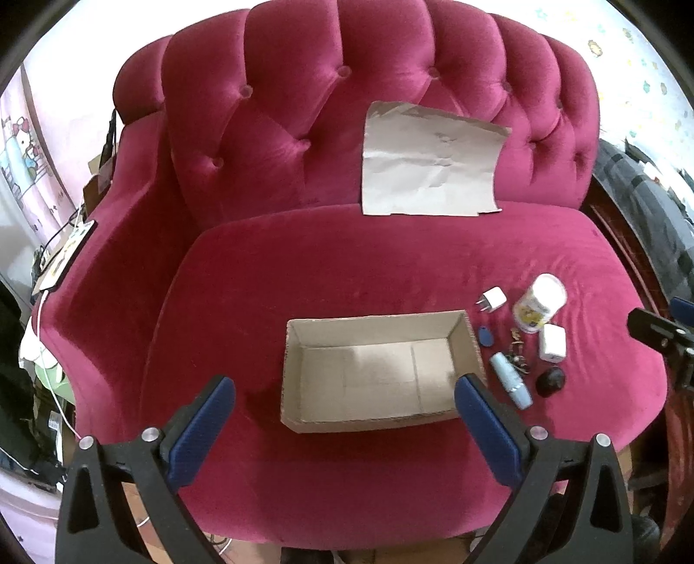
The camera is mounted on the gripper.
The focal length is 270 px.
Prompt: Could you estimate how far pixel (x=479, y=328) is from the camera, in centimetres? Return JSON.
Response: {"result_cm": 35.7}

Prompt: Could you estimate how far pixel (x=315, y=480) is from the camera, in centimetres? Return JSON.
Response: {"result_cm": 26.1}

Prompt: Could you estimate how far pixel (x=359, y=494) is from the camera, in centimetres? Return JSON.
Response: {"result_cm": 25.0}

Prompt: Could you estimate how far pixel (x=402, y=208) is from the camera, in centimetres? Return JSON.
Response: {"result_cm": 50.1}

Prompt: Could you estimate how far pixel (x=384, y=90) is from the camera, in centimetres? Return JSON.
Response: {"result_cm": 38.7}

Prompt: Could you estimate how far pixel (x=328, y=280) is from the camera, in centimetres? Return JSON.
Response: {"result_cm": 42.3}

